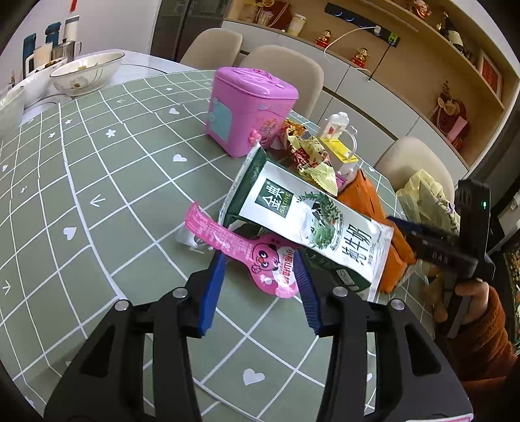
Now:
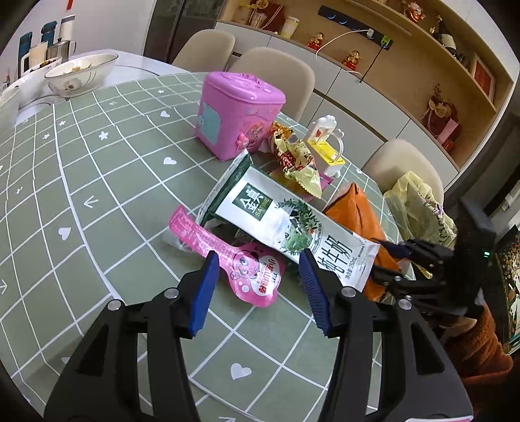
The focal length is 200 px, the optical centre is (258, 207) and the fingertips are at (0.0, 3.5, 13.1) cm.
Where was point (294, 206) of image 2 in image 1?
[315, 198]
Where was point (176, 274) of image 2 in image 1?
[184, 274]
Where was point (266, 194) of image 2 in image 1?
[286, 189]
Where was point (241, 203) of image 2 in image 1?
[264, 201]
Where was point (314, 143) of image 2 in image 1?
[326, 140]
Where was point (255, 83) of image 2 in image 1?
[267, 78]
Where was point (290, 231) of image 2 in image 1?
[315, 225]
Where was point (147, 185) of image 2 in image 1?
[155, 183]
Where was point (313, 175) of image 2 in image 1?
[328, 171]
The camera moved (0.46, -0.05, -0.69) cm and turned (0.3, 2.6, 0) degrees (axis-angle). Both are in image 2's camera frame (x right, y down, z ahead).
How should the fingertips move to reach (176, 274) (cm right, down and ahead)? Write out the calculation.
In image 1: (184, 274)
Lens distortion: too large to triangulate
Depth ≈ 13.4 cm
Right of the camera ≈ -6.1 cm
Down from the camera ≈ 5.0 cm
Offset = (right, down, depth) − fingertips = (-6.1, 5.0, 13.4) − (0.0, 3.5, 13.1) = (-6.1, 1.5, 0.3) cm
If I closed now, would that point be between the fingertips? no
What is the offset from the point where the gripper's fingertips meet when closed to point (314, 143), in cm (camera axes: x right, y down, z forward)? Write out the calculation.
In image 1: (326, 140)
Lens distortion: small
With the camera's turn undone = (326, 140) rotated by (-0.3, -2.6, 0) degrees = (316, 142)
Parallax in x = 316 − 314 = 2 px, too small to triangulate
Depth ≈ 29.6 cm
Right of the camera ≈ 8.8 cm
Down from the camera ≈ -10.1 cm
Offset = (right, down, depth) − fingertips = (8.8, -10.1, 29.6) − (0.0, 3.5, 13.1) = (8.8, -13.6, 16.5) cm
If I closed now, would that point be between the fingertips? no
